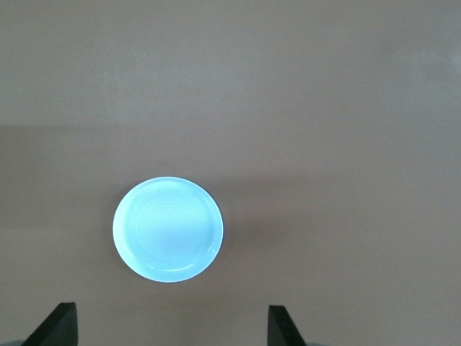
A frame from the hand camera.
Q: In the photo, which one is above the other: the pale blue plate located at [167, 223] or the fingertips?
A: the pale blue plate located at [167, 223]
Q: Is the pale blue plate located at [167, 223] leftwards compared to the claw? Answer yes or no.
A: yes
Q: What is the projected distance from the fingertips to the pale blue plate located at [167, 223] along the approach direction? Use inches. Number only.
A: 15.4
